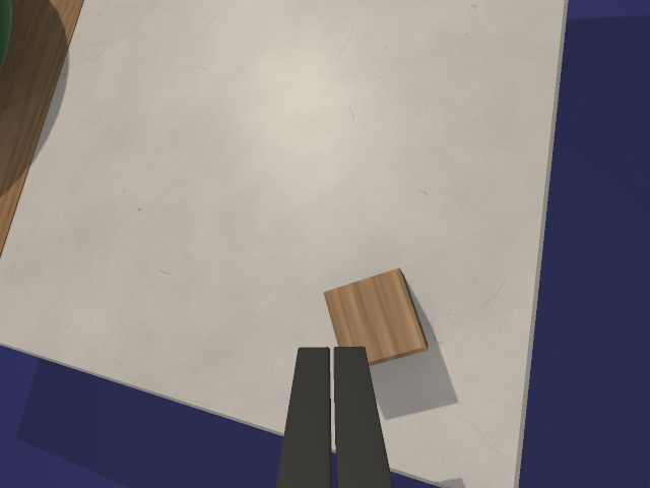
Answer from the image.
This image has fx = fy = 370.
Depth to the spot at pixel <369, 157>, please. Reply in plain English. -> Looks like 17.2 cm.
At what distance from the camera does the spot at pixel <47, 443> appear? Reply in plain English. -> I'd say 116.4 cm.
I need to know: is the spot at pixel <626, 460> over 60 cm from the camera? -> yes
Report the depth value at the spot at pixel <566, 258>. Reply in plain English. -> I'd say 86.6 cm.
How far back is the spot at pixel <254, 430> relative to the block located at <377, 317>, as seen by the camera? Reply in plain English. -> 86.3 cm behind.
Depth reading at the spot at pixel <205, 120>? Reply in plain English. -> Somewhere near 20.2 cm.
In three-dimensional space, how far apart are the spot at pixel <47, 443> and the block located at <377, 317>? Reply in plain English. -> Just about 150.1 cm.
